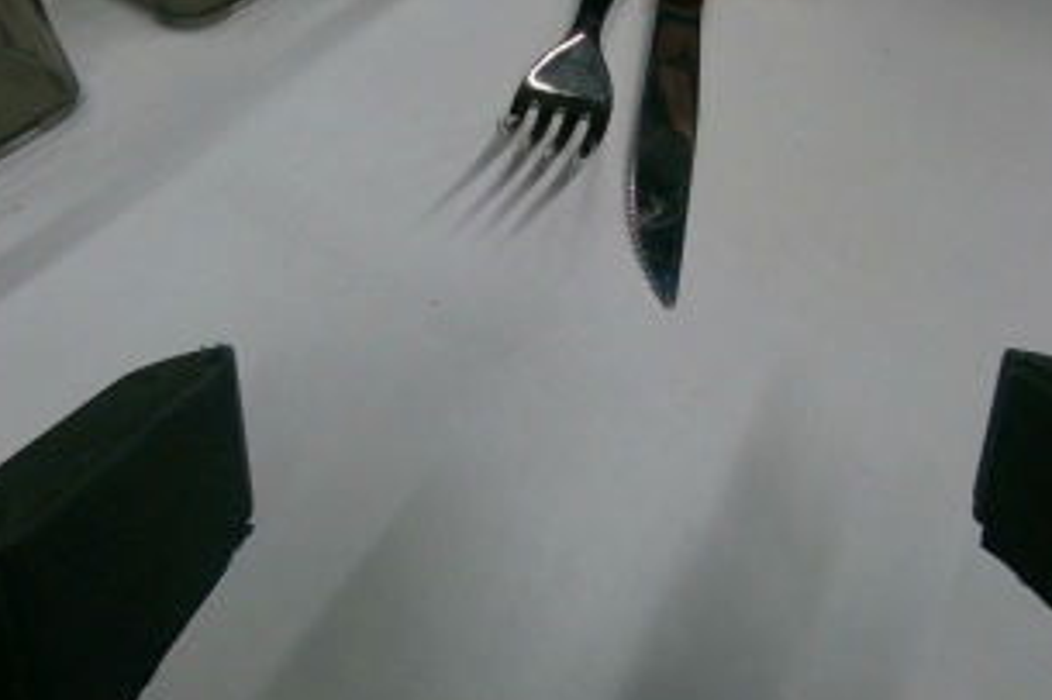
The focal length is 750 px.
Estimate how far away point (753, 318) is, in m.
0.15
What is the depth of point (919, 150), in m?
0.19
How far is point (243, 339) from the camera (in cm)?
13.8
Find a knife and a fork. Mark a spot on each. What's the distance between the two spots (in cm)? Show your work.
Knife: pixel (660, 184), depth ≈ 17.3 cm
Fork: pixel (567, 81), depth ≈ 19.0 cm
Gap across the image ≈ 3.6 cm
Depth gap = 19.0 − 17.3 = 1.7 cm
Total distance = √(gap across the image² + depth gap²) = √(3.6² + 1.7²) = 4.0 cm
